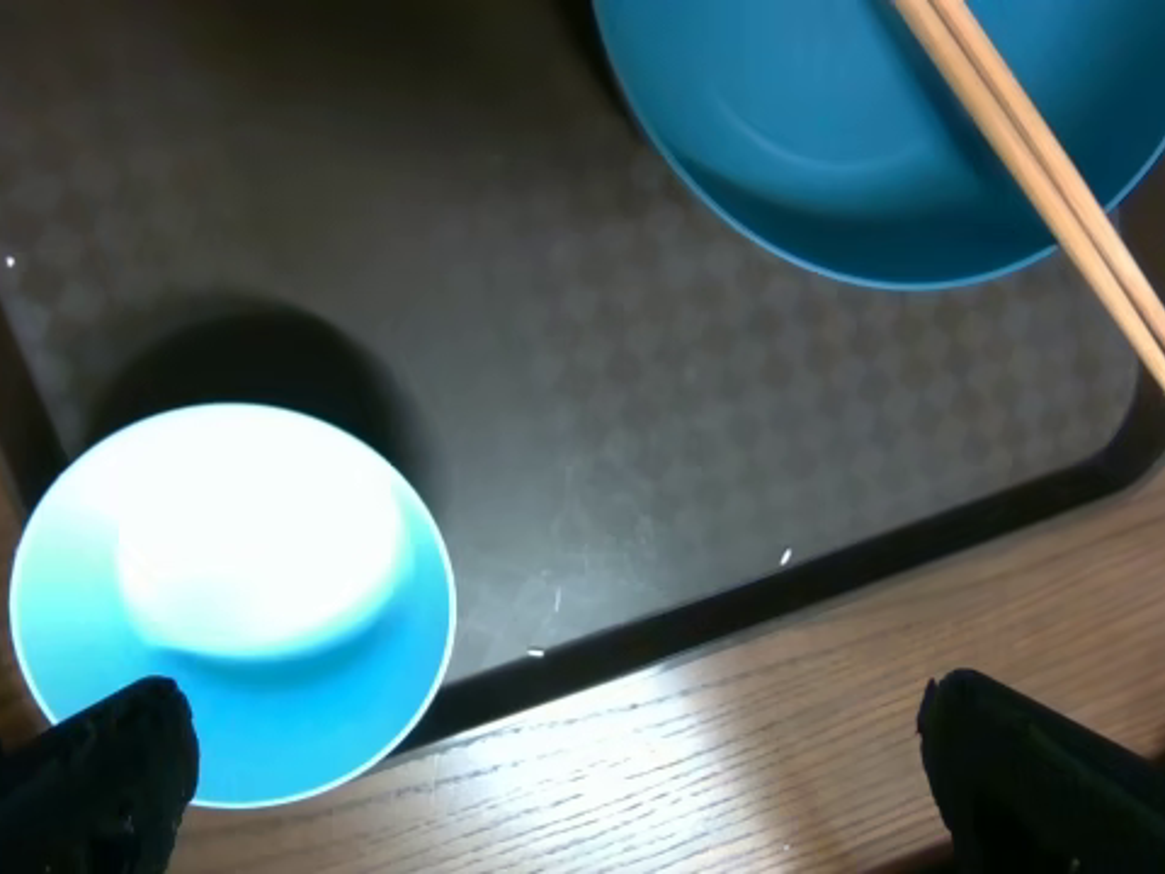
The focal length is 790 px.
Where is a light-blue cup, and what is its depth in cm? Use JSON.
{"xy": [231, 494], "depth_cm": 25.5}
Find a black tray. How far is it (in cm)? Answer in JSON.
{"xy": [224, 183], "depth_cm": 24.3}
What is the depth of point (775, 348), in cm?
28.1
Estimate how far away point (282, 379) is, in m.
0.256
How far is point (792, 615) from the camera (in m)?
0.293
